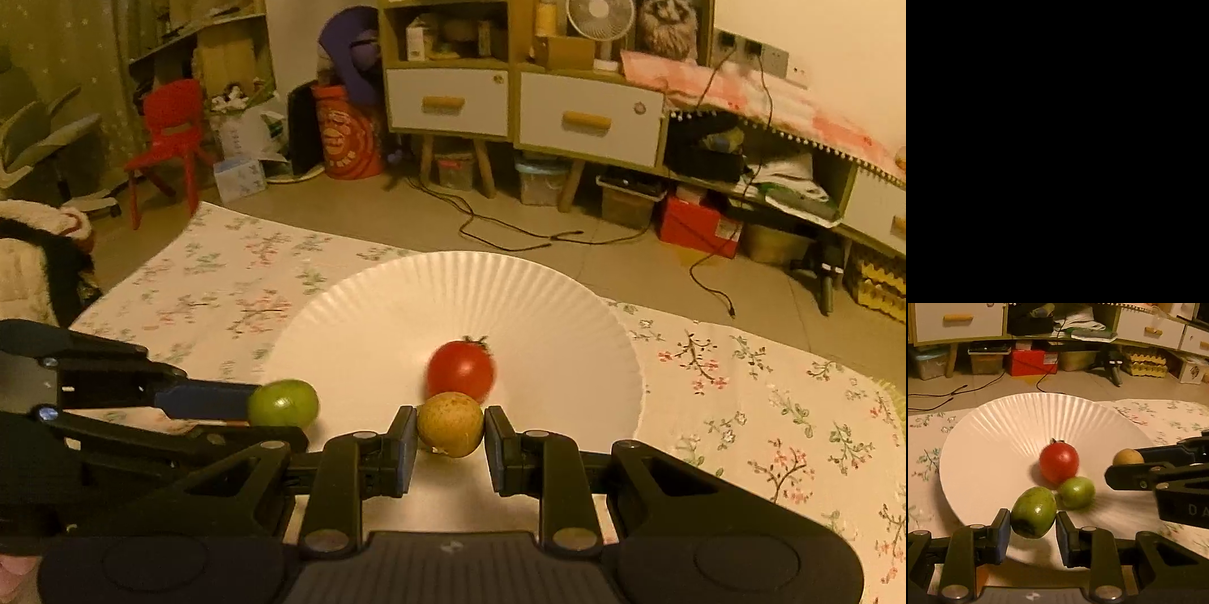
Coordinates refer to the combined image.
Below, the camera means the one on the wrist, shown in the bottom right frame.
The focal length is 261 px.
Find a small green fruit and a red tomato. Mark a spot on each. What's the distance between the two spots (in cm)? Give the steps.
Small green fruit: pixel (1076, 492), depth ≈ 21.7 cm
Red tomato: pixel (1059, 462), depth ≈ 23.5 cm
Offset across the image ≈ 2.8 cm
Depth offset = 23.5 − 21.7 = 1.8 cm
Straight-line distance = √(offset across the image² + depth offset²) = √(2.8² + 1.8²) = 3.3 cm
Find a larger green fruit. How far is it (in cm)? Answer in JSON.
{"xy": [1034, 511], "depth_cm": 14.5}
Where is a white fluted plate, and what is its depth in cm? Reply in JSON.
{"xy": [1005, 427], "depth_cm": 27.4}
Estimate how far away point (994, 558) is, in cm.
10.5
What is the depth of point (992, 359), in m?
1.103
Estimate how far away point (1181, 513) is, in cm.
10.1
